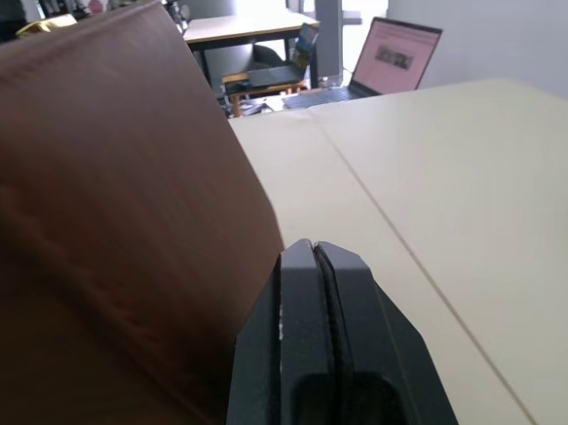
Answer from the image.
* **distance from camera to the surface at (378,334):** 6.2 centimetres
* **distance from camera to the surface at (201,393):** 7.1 centimetres
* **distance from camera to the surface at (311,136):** 57.2 centimetres
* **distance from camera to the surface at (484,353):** 24.4 centimetres
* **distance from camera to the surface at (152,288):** 6.8 centimetres
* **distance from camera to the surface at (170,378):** 6.7 centimetres
